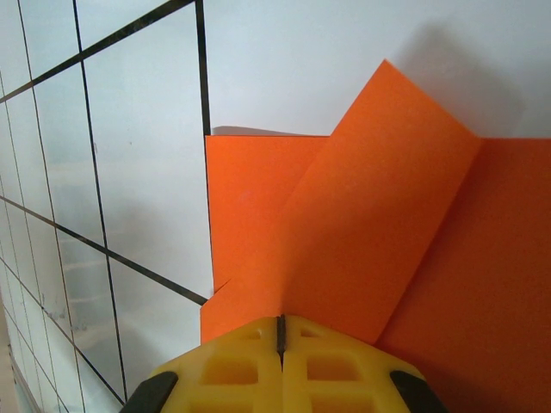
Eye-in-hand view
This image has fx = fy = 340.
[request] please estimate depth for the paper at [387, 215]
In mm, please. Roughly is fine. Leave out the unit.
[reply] 67
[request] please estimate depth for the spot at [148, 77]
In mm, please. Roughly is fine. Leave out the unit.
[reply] 124
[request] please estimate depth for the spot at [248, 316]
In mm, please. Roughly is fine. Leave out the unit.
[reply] 101
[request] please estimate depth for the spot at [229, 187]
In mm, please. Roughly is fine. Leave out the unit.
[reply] 100
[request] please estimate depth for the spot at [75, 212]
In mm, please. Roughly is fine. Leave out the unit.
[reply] 211
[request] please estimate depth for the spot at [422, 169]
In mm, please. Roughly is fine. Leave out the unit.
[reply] 61
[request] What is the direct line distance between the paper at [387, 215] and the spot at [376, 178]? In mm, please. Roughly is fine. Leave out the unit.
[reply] 8
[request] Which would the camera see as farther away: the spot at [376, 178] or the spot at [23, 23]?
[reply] spot at [23, 23]
